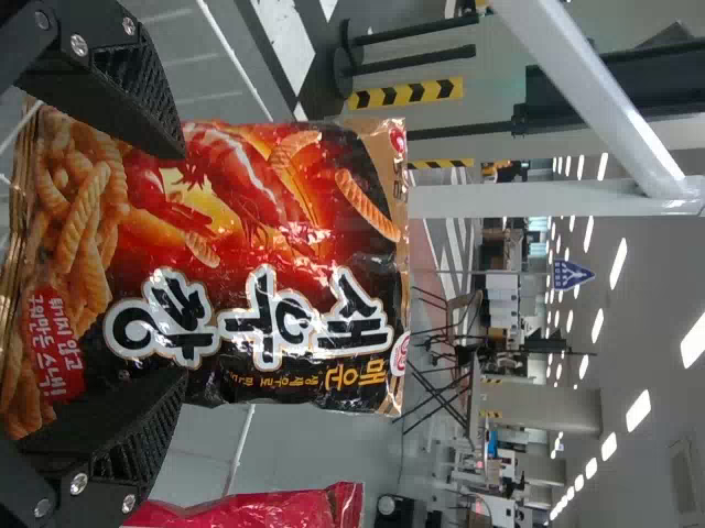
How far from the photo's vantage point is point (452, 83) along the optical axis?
107.33 inches

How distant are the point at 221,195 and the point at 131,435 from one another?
0.359 feet

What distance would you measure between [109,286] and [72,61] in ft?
0.354

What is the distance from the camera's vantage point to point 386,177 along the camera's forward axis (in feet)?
0.651

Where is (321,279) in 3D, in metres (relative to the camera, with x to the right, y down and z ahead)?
(-0.015, 0.008, 0.186)

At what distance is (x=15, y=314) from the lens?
0.192m

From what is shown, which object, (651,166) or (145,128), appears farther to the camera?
(651,166)

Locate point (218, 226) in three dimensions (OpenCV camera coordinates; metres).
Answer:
(-0.061, -0.016, 0.191)

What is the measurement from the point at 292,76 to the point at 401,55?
3.183ft

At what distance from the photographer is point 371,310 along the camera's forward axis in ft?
0.616

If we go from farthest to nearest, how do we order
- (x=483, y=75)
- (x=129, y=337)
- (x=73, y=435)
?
(x=483, y=75), (x=129, y=337), (x=73, y=435)

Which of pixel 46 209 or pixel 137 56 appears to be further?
pixel 46 209

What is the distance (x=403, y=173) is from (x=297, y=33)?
2.372m

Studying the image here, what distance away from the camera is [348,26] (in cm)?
277.5

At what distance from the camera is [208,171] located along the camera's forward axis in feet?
0.631

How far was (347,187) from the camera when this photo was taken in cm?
19.7

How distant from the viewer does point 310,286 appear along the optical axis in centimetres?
18.6

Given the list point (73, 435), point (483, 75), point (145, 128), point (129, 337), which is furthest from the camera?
point (483, 75)

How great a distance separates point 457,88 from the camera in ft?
8.920

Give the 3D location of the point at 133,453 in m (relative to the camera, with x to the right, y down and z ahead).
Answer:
(-0.057, 0.049, 0.109)

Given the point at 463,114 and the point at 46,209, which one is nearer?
the point at 46,209

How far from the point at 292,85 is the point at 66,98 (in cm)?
233.9

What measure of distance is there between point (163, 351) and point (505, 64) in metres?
2.841
